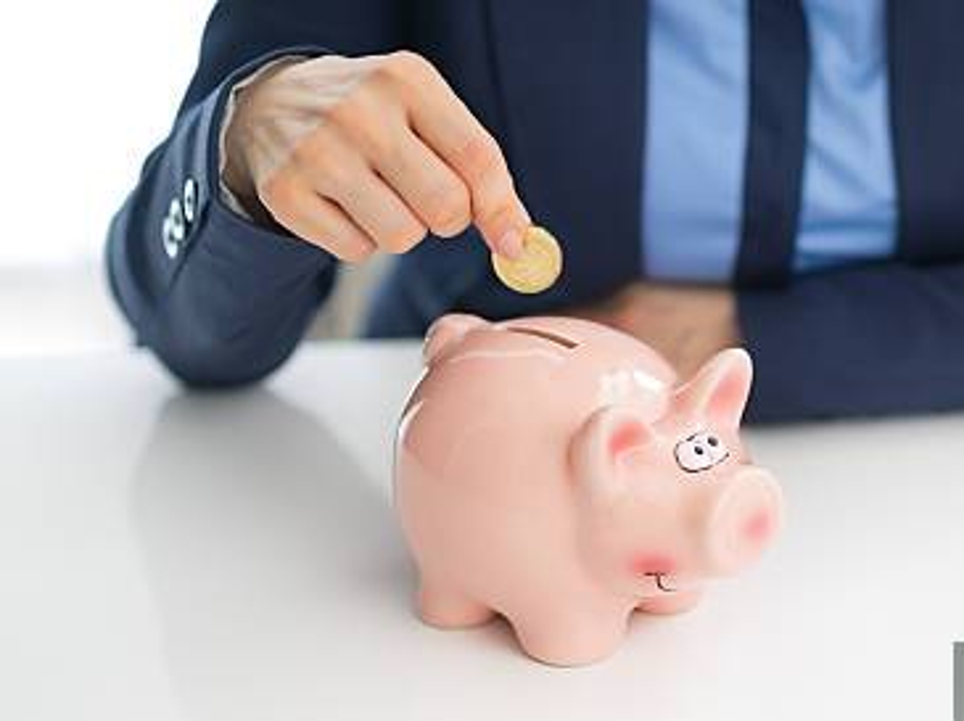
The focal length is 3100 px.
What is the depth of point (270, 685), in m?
1.027
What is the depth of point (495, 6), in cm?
121.8
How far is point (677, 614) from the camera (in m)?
1.063
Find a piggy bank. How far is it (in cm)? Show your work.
Position in the image: (571, 481)
Opposite edges: (394, 463), (780, 503)
Size in the image = sqrt((780 - 394)**2 + (503 - 463)**2) = 388 px
True size ~ 12.5 cm
Depth = focal length * true size / size in the image = 3100 * 12.5 / 388 = 99.9 cm
